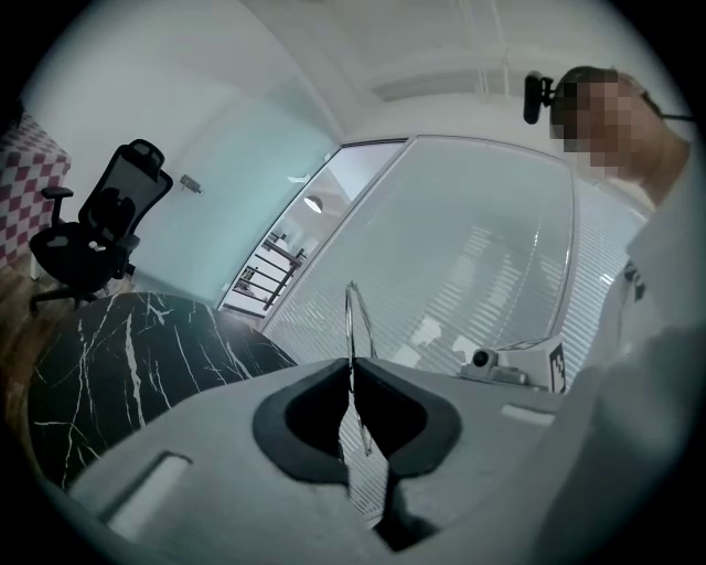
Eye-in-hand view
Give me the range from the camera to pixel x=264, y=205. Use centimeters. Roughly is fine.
approximately 144 centimeters
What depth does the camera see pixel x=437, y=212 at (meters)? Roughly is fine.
approximately 0.73 meters
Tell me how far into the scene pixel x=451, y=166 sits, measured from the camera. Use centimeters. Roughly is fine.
approximately 79 centimeters
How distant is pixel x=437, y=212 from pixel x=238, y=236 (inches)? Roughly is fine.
approximately 65 inches
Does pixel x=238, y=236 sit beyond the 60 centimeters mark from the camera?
yes
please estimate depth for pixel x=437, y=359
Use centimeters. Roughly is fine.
approximately 50 centimeters
